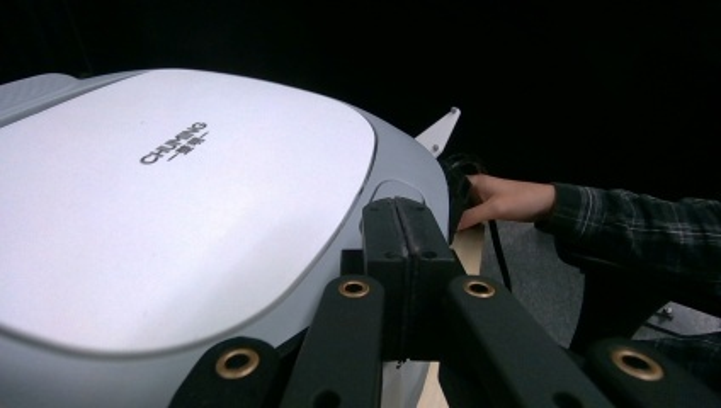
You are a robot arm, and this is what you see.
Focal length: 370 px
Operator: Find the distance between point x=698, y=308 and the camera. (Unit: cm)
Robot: 41.9 cm
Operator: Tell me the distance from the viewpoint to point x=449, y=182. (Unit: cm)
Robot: 44.4 cm
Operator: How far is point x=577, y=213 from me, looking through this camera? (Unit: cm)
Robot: 41.8 cm
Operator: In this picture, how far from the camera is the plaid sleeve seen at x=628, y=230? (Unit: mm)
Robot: 410 mm
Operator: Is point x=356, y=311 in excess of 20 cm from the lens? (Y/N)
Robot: N
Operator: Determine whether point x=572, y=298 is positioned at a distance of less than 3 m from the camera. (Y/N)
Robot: Y
